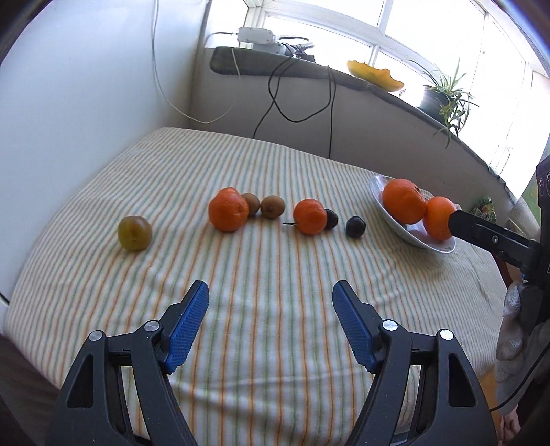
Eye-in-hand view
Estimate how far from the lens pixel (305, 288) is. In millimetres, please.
173 millimetres
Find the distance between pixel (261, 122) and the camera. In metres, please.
0.525 metres
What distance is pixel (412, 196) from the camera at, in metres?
0.243 metres
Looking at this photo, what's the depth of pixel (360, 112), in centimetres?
47.9 centimetres
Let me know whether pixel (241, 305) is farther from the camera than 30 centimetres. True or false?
False
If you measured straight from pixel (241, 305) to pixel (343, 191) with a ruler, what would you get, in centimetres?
24.3 centimetres
